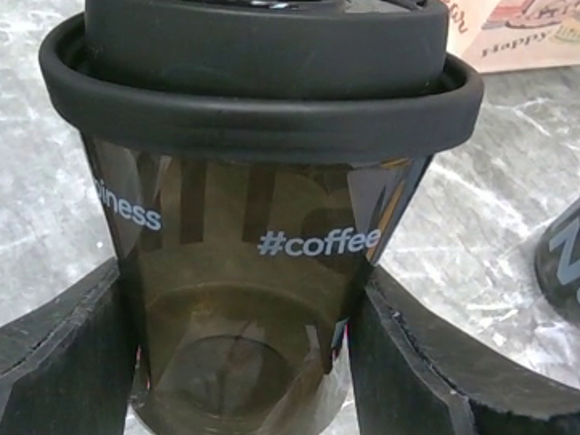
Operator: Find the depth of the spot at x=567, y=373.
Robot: Roughly 0.351 meters.
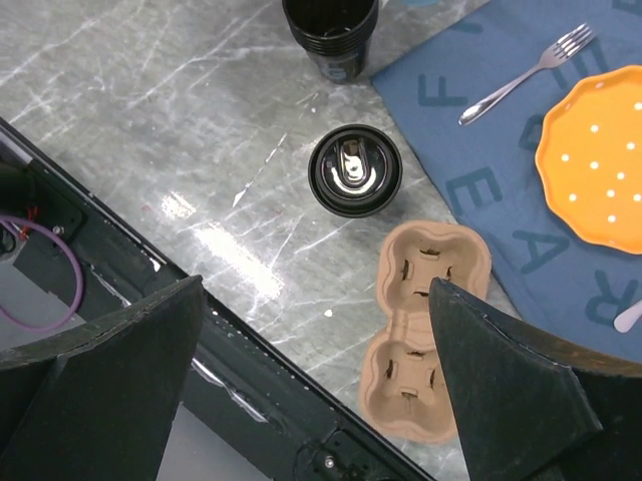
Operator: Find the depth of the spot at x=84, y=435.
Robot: Roughly 0.079 meters.
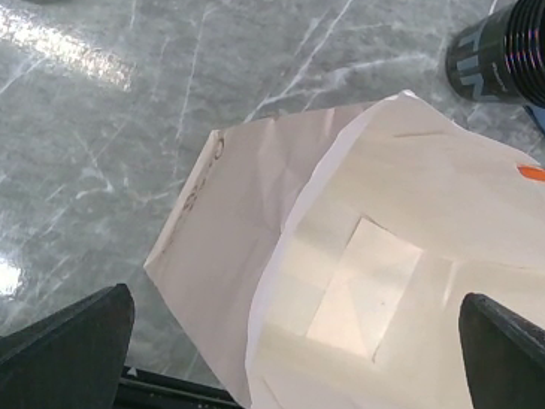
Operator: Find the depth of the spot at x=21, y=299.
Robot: Roughly 0.405 meters.
